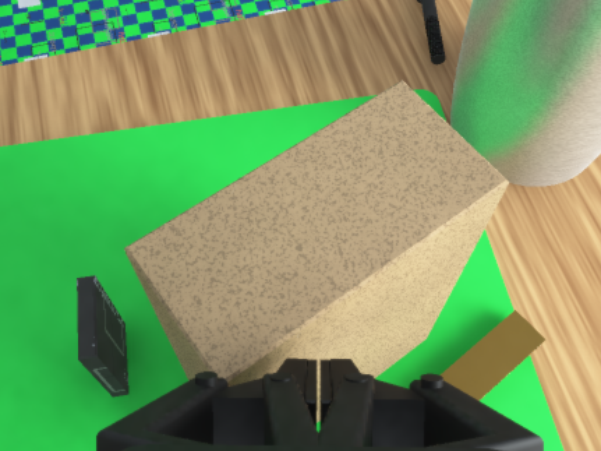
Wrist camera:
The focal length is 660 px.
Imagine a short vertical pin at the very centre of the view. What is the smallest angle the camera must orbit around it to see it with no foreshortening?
roughly 61°
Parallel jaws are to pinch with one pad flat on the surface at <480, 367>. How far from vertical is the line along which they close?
roughly 0°
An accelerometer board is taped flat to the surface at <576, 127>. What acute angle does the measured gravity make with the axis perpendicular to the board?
roughly 87°
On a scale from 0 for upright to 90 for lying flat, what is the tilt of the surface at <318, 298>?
roughly 90°
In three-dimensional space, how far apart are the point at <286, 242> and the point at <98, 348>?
roughly 10 centimeters
